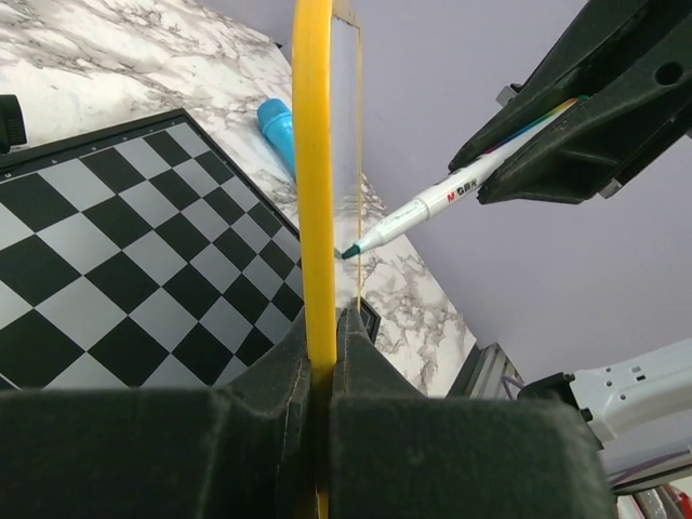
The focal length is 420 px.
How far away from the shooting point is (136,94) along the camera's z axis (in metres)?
0.42

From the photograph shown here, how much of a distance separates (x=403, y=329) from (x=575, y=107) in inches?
17.51

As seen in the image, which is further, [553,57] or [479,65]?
[479,65]

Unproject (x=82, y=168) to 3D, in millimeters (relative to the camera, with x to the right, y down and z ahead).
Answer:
(-189, -68, 297)

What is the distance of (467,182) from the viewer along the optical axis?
156 mm

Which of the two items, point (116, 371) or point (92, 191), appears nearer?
point (116, 371)

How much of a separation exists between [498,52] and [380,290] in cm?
45.1

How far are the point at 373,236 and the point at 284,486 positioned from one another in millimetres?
95

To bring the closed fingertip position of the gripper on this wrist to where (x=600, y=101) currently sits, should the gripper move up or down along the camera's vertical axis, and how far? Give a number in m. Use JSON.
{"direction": "up", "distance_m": 0.080}

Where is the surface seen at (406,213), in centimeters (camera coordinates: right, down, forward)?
(2.0, -1.8, 15.0)

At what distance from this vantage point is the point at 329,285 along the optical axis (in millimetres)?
84

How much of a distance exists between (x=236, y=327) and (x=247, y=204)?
0.15 metres

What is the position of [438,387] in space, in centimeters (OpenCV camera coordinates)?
(11.9, 16.4, 56.2)

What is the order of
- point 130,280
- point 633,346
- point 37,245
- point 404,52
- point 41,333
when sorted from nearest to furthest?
point 41,333, point 37,245, point 130,280, point 633,346, point 404,52

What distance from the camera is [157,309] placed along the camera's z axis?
27.8 centimetres

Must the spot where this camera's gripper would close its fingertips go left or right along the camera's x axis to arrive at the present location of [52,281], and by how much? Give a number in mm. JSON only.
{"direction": "left", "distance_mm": 162}

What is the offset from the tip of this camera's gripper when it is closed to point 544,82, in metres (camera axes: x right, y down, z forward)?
(0.082, -0.090, 0.014)

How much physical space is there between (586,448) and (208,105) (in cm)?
56.1

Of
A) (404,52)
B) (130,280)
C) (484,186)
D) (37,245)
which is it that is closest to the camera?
(484,186)

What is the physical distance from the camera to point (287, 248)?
1.414 ft

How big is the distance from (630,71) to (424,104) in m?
0.65

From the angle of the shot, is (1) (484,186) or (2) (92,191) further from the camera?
(2) (92,191)

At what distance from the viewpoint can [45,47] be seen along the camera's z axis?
1.201ft

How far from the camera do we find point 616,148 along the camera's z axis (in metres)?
0.18

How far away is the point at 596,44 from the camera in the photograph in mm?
163

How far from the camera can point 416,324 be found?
0.61 metres

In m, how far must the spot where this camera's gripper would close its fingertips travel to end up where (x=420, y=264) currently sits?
0.63
